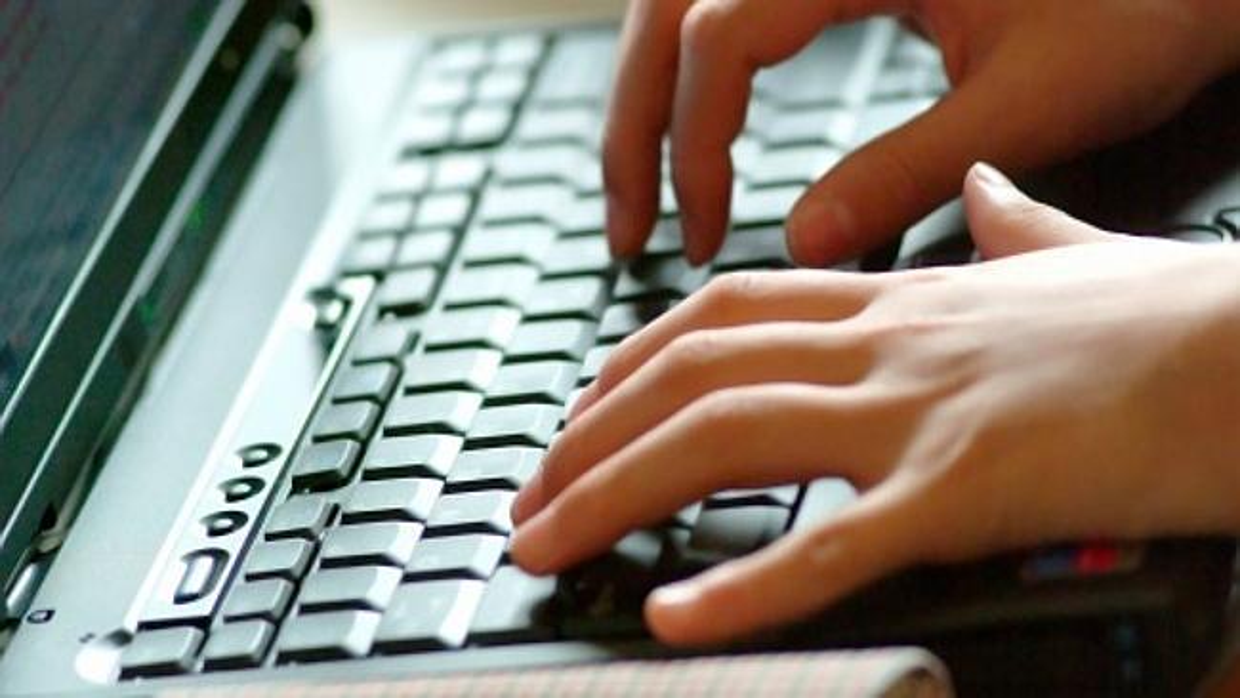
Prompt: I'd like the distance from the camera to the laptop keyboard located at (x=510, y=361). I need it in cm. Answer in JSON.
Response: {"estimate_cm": 92.1}

